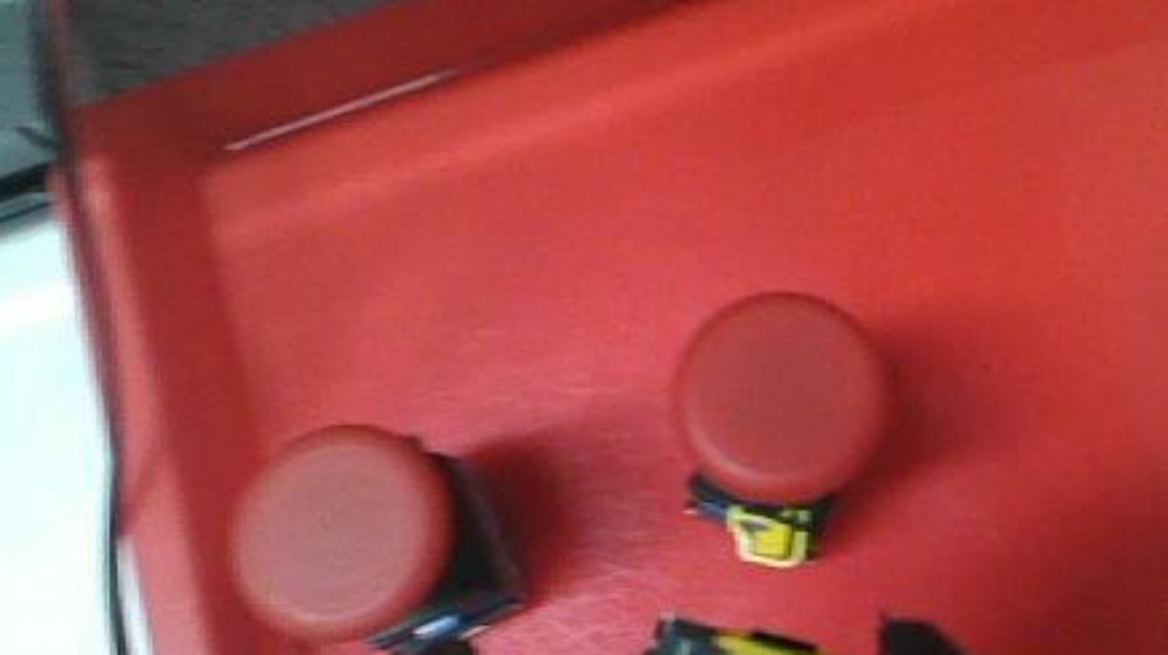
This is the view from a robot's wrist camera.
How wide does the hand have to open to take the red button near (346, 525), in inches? 1.5 in
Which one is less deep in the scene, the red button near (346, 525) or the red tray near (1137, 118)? the red button
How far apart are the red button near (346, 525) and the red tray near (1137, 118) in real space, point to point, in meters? 0.206 m
